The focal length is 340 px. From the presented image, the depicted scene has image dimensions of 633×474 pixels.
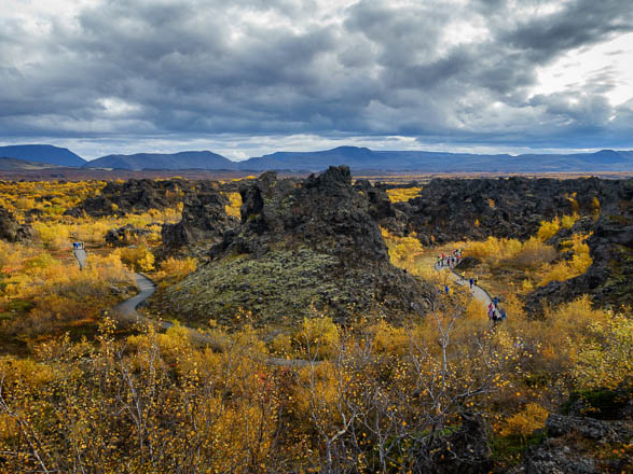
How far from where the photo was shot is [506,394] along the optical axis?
1655 cm

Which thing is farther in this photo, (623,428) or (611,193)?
(611,193)

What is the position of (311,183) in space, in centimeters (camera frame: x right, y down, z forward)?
(-53, -666, 4321)

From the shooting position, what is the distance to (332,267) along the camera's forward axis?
1369 inches

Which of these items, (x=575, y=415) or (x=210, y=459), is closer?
(x=210, y=459)

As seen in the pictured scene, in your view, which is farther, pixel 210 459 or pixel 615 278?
pixel 615 278

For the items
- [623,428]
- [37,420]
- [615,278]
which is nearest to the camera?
[623,428]

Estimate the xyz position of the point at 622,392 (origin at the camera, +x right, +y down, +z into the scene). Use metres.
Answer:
(10.65, 5.41, 11.25)

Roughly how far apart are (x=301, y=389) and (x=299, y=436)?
203 cm

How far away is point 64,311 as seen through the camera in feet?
111

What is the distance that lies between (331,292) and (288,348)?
27.1ft

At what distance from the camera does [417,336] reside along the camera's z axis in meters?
24.2

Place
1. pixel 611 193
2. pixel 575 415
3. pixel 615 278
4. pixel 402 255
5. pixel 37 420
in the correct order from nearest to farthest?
pixel 575 415 < pixel 37 420 < pixel 615 278 < pixel 611 193 < pixel 402 255

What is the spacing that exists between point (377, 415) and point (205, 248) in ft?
193

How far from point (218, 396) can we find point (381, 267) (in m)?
24.6

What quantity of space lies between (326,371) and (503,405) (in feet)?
28.8

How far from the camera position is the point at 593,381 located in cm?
1218

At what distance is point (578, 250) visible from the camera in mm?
47116

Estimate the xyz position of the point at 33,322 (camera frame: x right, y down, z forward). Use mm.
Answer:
(-23660, 7239, 30667)

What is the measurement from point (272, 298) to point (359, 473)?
23290 mm

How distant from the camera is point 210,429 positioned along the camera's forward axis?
11.1m

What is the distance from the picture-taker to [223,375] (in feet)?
59.4

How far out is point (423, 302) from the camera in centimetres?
3371
